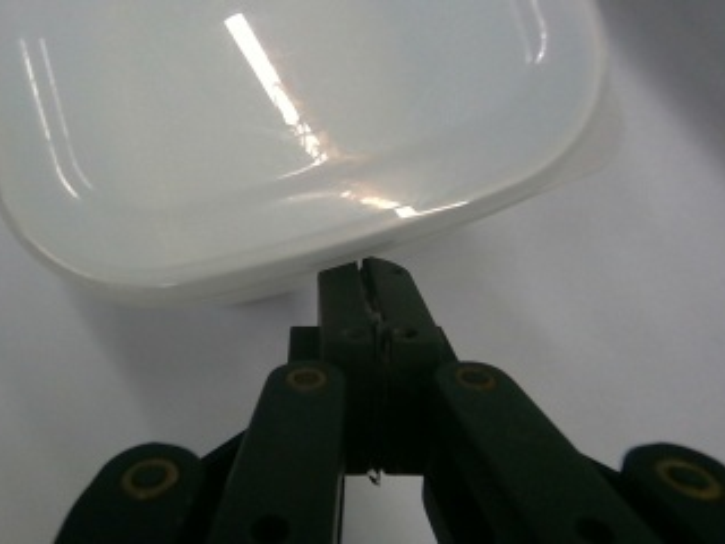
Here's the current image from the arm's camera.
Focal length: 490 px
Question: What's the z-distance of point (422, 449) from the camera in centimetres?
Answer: 8.0 centimeters.

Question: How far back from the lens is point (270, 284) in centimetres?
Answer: 13.6 centimeters.

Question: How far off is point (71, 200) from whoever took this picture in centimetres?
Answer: 13.9 centimeters.

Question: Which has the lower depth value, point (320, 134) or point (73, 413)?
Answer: Point (73, 413).

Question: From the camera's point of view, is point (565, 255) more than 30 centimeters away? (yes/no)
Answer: No.

